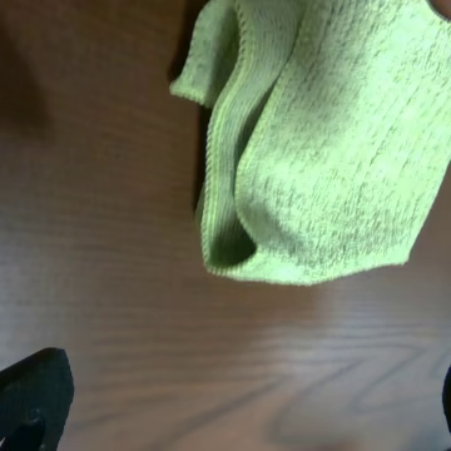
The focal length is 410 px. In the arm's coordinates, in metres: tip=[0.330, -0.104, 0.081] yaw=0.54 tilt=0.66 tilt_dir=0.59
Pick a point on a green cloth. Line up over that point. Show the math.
Green cloth: at (338, 80)
Spot straight below the gripper: (110, 234)
Offset right in the image ≈ 0.082 m
Offset up in the image ≈ 0.057 m
Image right, in the arm's axes = (cos(yaw), sin(yaw)) = (cos(0.54), sin(0.54)) = (0.858, 0.514)
Image up, in the arm's axes = (-sin(yaw), cos(yaw)) = (-0.514, 0.858)
Move = offset right × image right + offset up × image up = 0.082 × (0.858, 0.514) + 0.057 × (-0.514, 0.858) = (0.041, 0.091) m
New position = tip + move = (0.330, -0.104) + (0.041, 0.091) = (0.371, -0.013) m
Length of the move = √(0.041² + 0.091²) = 0.100 m
Already lined up (within 0.02 m)? 0.100 ≥ 0.02, so no
